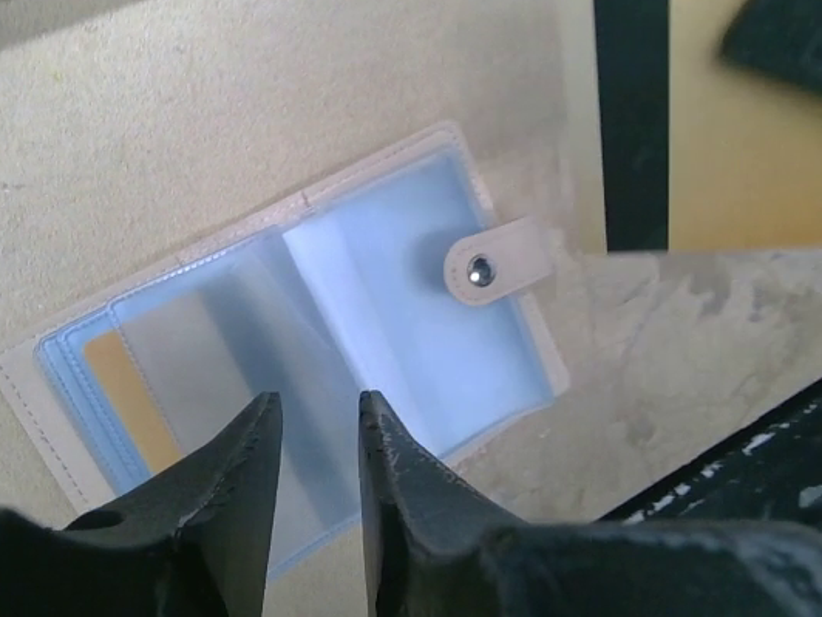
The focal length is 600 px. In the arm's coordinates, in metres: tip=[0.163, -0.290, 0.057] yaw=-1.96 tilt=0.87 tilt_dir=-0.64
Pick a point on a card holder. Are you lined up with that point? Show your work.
Card holder: at (319, 302)
Spot straight below the gripper: (285, 383)
Error right in the image ≈ 0.011 m
Error up in the image ≈ 0.025 m
Image right, in the arm's axes = (cos(yaw), sin(yaw)) = (cos(-1.96), sin(-1.96)) = (-0.379, -0.925)
Image up, in the arm's axes = (-sin(yaw), cos(yaw)) = (0.925, -0.379)
Move = error right × image right + error up × image up = 0.011 × (-0.379, -0.925) + 0.025 × (0.925, -0.379) = (0.019, -0.020) m
Goal = tip + move = (0.163, -0.290) + (0.019, -0.020) = (0.182, -0.310) m
Length of the move = √(0.019² + (-0.020)²) = 0.028 m
Lined up (within 0.02 m)? 0.028 ≥ 0.02, so no
